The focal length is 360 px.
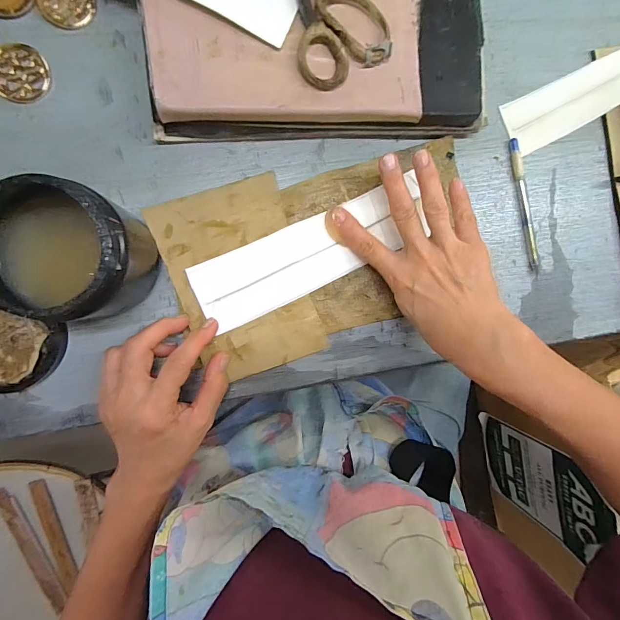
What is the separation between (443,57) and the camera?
0.315 meters

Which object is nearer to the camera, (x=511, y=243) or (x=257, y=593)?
(x=257, y=593)

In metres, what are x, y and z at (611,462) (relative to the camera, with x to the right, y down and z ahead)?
(0.211, 0.107, 0.249)

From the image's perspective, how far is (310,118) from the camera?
307 mm

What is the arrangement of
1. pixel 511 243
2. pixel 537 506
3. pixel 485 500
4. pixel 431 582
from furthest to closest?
pixel 485 500, pixel 537 506, pixel 511 243, pixel 431 582

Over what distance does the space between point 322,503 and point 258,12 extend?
0.391 m

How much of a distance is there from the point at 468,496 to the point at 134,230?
0.654 meters

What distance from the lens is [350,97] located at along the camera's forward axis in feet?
0.992

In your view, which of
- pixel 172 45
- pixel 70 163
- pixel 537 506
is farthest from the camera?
pixel 537 506

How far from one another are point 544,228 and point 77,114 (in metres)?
0.466

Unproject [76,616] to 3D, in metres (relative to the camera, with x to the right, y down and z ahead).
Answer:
(-0.183, 0.241, 0.280)

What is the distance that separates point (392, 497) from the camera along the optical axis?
259mm

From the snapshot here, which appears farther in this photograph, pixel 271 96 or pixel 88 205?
pixel 271 96

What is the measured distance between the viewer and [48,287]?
0.261m

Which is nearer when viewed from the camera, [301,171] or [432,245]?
[432,245]

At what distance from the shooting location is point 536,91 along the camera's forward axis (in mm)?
372

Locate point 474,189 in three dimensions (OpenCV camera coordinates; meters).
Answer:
(0.170, -0.124, 0.369)

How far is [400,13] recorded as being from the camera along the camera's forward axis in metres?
0.303

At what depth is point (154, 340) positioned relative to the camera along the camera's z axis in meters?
0.289

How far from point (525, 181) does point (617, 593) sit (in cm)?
35.1

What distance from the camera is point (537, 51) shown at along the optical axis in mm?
373

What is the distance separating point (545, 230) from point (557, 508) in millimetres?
360

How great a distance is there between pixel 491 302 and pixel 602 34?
355mm
